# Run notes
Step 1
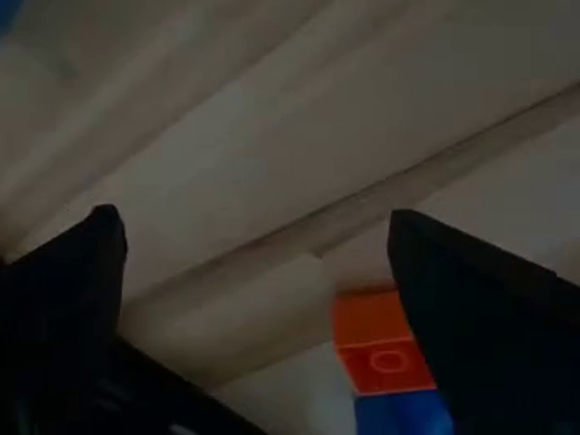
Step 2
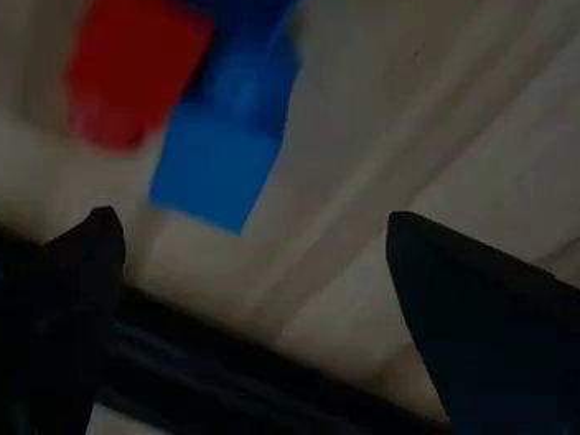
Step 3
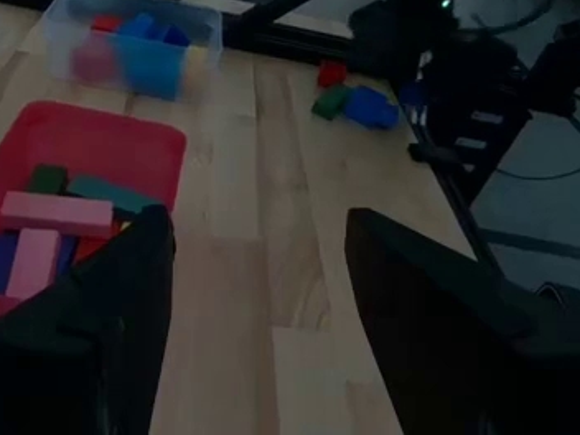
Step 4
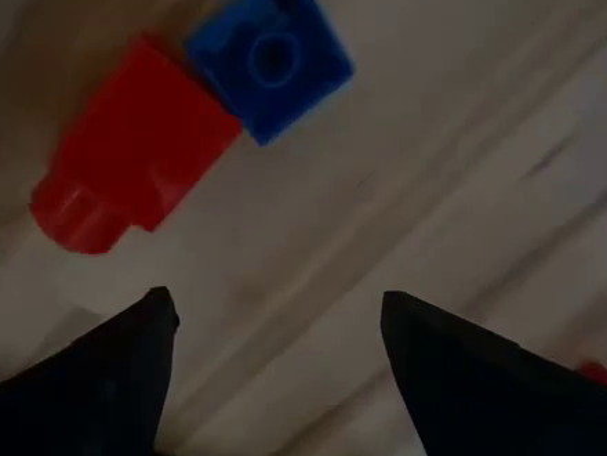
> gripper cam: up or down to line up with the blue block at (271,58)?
Up.
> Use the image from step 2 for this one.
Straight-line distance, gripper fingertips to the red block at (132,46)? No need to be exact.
~0.06 metres.
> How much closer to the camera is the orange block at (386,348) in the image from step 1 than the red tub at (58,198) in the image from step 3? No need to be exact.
0.20 metres.
